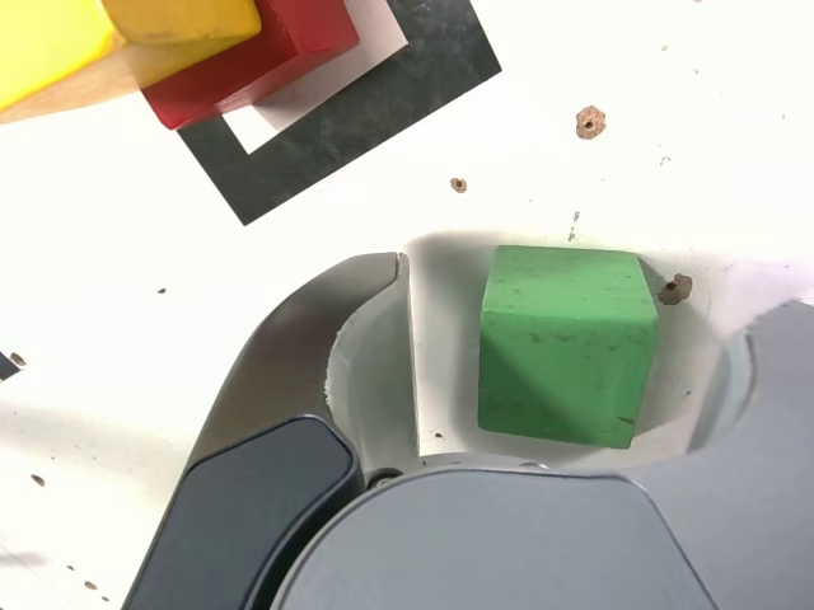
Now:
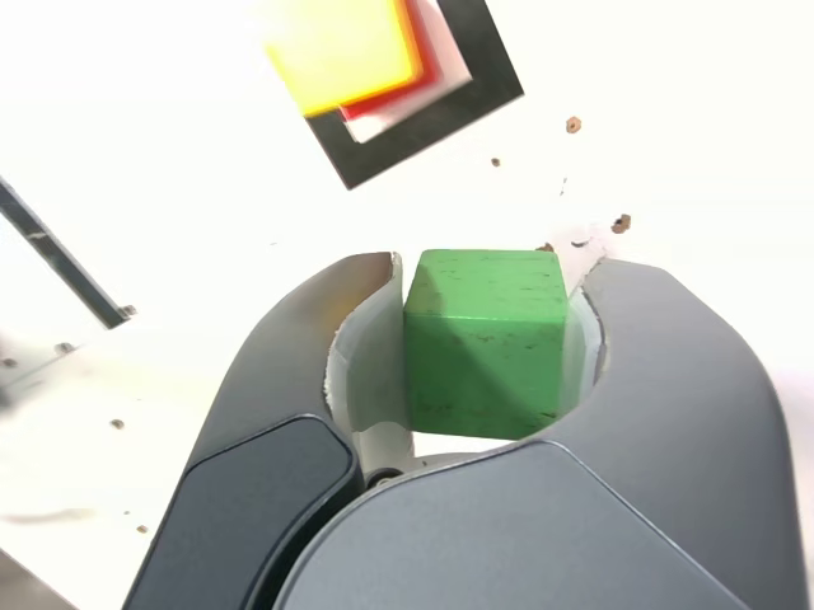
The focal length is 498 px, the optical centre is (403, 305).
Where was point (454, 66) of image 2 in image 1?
[379, 26]
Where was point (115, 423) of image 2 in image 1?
[35, 479]
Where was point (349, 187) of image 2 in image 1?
[245, 221]
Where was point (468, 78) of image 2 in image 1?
[401, 43]
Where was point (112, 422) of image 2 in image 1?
[33, 477]
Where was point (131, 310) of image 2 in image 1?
[19, 360]
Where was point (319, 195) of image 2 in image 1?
[209, 228]
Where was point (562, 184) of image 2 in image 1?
[573, 223]
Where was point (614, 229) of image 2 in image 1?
[663, 298]
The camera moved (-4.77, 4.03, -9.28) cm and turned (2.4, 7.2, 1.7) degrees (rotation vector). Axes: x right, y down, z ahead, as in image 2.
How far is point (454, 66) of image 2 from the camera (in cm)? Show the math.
Same point in image 1: (379, 26)
Lens distortion: small
Without the rotation = (379, 26) rotated by (-2.4, -7.2, -1.7) degrees = (309, 51)
Parallax in x = 309 − 454 = -145 px
Pixels from centre = 309 − 403 = -94 px
Depth = (focal length × move right − pixels from centre × move ahead) ÷ parallax = (498 × (-4.77) − (-94) × (-9.28)) ÷ (-145) = (-2375.46 − 872.32) ÷ (-145) = -3247.78 ÷ (-145) = 22.4 cm
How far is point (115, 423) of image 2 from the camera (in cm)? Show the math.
Same point in image 1: (35, 479)
Lens distortion: small
Without the rotation = (35, 479) rotated by (-2.4, -7.2, -1.7) degrees = (-74, 537)
Parallax in x = -74 − 115 = -189 px
Pixels from centre = -74 − 403 = -477 px
Depth = (focal length × move right − pixels from centre × move ahead) ÷ parallax = (498 × (-4.77) − (-477) × (-9.28)) ÷ (-189) = (-2375.46 − 4426.56) ÷ (-189) = -6802.02 ÷ (-189) = 36.0 cm
